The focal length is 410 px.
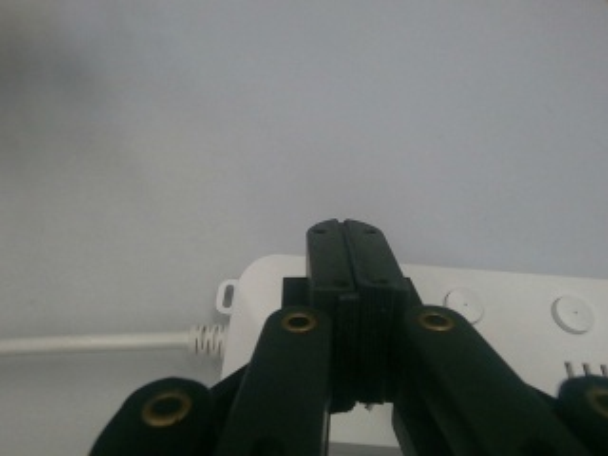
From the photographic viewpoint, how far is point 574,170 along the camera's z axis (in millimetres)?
235

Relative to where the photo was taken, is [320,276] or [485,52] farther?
[485,52]

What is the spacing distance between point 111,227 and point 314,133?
4.81 inches

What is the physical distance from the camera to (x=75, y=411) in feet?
0.526

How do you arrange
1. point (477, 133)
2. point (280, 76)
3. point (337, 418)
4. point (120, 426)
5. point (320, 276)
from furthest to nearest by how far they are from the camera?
point (280, 76) → point (477, 133) → point (337, 418) → point (320, 276) → point (120, 426)

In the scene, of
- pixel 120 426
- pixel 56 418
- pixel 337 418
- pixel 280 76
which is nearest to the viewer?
pixel 120 426

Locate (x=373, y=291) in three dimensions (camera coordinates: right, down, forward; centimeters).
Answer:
(1.2, 1.1, 7.5)

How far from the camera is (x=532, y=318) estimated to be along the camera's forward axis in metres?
0.155

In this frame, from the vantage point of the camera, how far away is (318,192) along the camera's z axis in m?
0.220

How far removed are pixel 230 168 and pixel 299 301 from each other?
0.155 meters

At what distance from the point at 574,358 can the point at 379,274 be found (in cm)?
11.4

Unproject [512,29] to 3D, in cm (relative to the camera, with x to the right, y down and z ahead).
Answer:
(15.1, -14.4, 30.0)

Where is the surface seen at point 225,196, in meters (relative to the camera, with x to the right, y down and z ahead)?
(-0.042, -0.017, 0.217)

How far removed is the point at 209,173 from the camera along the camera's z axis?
0.224 metres

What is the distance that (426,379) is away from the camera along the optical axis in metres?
0.062

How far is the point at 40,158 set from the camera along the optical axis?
22.5 centimetres

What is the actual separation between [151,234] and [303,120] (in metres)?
0.110

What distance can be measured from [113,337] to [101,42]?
0.219 metres

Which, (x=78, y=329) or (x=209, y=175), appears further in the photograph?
(x=209, y=175)

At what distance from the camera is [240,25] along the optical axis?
0.293m

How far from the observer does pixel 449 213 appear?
0.708 ft

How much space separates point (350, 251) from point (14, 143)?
230 mm

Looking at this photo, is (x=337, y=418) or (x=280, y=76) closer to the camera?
(x=337, y=418)
